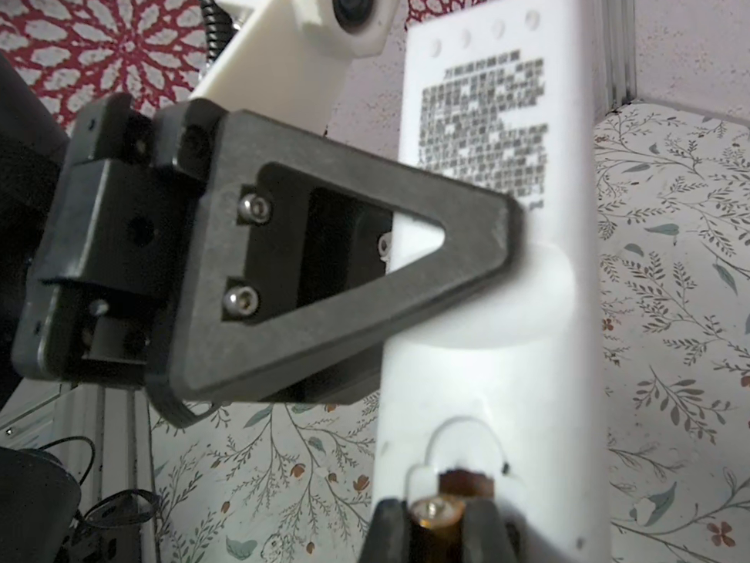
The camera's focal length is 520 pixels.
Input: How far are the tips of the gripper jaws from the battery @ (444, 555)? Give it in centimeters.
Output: roughly 1.1 cm
